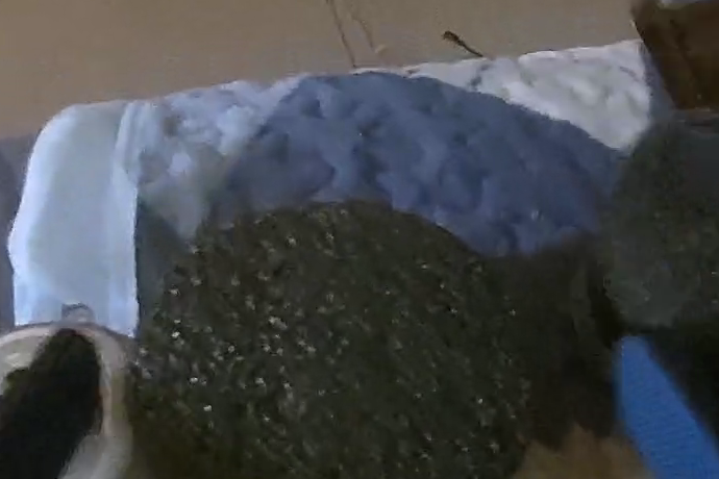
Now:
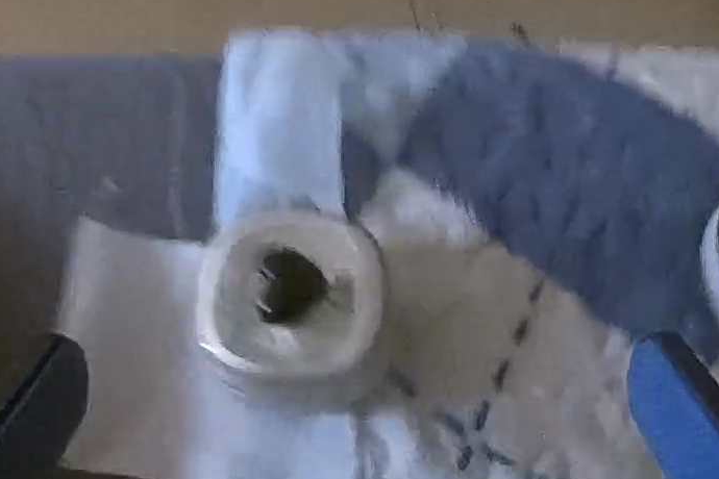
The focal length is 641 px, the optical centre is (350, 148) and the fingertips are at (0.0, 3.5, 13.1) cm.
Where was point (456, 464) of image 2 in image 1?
out of view
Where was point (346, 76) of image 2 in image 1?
[150, 146]
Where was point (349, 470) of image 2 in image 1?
out of view
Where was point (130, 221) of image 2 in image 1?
out of view
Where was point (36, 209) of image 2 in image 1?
out of view
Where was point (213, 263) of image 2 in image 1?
out of view
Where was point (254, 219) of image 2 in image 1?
[13, 331]
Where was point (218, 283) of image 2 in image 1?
out of view
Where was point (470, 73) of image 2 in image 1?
[291, 120]
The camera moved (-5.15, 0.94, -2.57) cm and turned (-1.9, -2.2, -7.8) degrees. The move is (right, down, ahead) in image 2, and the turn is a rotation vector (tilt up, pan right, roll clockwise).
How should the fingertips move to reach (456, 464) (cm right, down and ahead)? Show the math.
Match in image 1: out of view, so can't triangulate
Estimated depth ≈ 14.1 cm
Right of the camera ≈ 2.6 cm
Down from the camera ≈ 7.7 cm
Offset = (right, down, depth) - fingertips = (2.6, 7.7, 14.1) - (0.0, 3.5, 13.1) = (2.6, 4.2, 1.0) cm
Between the fingers? no
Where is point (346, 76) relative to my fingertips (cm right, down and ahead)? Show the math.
Match in image 1: (150, 146)
Lens distortion: small
Corrected for the turn = (150, 146) rotated by (1.9, 2.2, 7.8) degrees = (180, 100)
Parallax in x = 180 - 346 = -166 px
Pixels from centre = 180 - 350 = -170 px
Depth = (focal length × move right - pixels from centre × move ahead) / parallax = (641 × (-5.15) - (-170) × (-2.57)) / (-166) = (-3301.15 - 436.9) / (-166) = -3738.05 / (-166) = 22.5 cm
Right of the camera = (x - centre x) × depth / focal length = (346 - 350) × 22.5 / 641 = -0.1 cm
Down from the camera = (y - centre y) × depth / focal length = (76 - 148) × 22.5 / 641 = -2.5 cm
Offset = (right, down, depth) - fingertips = (-0.1, -2.5, 22.5) - (0.0, 3.5, 13.1) = (-0.1, -6.0, 9.4) cm
Between the fingers? no
